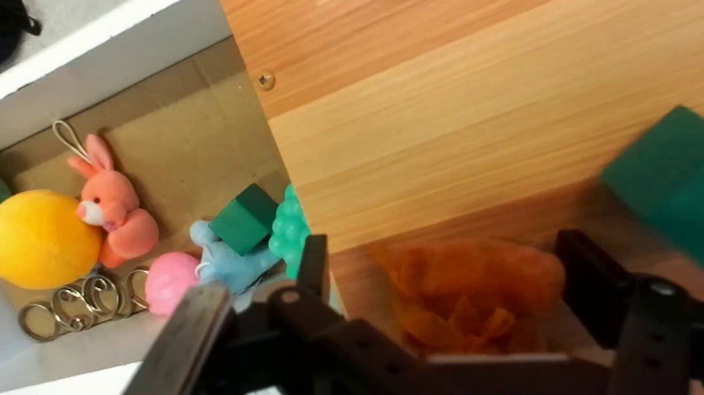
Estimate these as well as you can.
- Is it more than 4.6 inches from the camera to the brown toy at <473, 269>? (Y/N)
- Y.
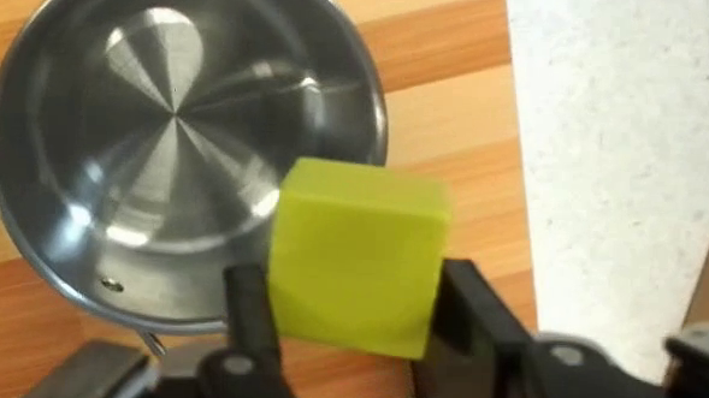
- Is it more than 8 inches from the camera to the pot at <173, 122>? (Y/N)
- Y.
